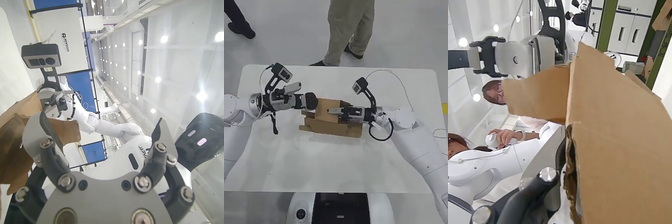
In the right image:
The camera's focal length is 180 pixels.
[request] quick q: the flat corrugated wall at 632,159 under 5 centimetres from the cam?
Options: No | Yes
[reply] No
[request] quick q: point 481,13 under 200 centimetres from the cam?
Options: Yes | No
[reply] No
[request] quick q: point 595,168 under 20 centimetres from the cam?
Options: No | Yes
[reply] Yes
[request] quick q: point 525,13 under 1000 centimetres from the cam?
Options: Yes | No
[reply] Yes
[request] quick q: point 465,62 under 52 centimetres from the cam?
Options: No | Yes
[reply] Yes
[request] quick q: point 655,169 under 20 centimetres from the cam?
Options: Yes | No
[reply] Yes
